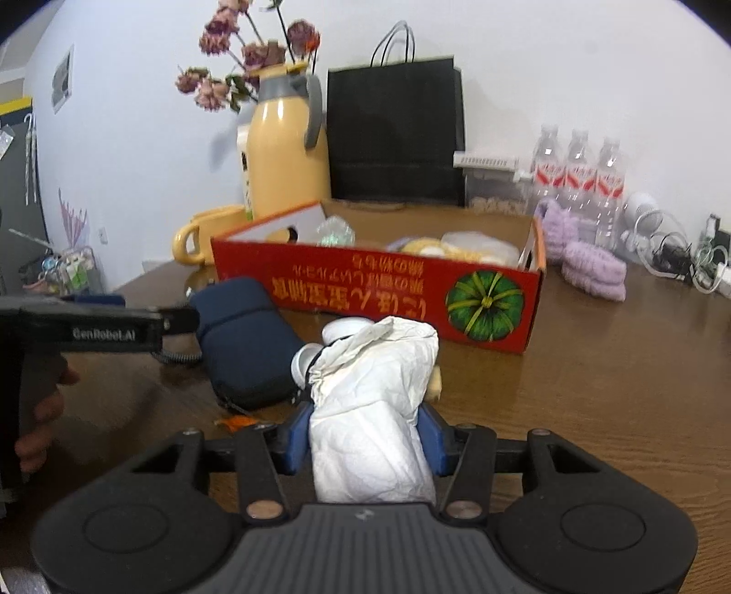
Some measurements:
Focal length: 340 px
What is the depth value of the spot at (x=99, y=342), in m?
0.132
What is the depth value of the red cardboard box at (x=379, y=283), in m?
0.269
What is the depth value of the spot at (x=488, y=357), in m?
0.249
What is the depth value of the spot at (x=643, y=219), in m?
0.435
